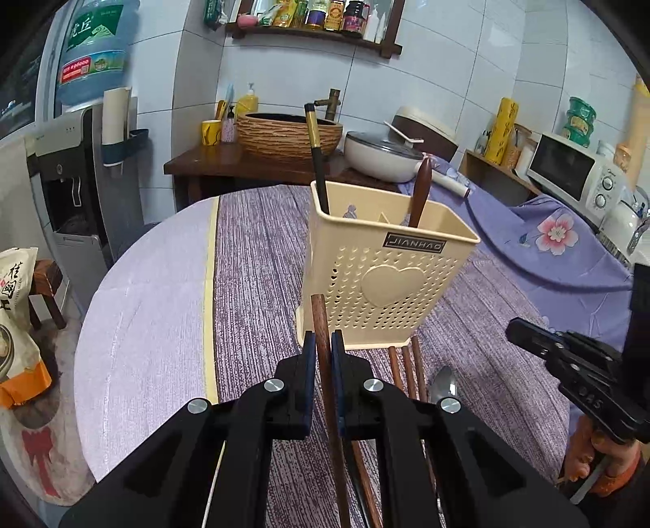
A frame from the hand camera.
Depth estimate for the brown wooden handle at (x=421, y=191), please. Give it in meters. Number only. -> 0.211
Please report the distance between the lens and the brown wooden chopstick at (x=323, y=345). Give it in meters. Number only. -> 0.118
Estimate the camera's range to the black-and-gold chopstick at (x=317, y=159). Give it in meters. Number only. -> 0.189
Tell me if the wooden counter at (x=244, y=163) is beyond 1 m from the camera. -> nope
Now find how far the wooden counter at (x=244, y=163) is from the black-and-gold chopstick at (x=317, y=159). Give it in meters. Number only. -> 0.630
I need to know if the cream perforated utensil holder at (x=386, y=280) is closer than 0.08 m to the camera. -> nope
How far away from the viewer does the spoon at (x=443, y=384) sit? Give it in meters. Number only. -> 0.235
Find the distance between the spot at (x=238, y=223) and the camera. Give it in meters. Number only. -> 0.406
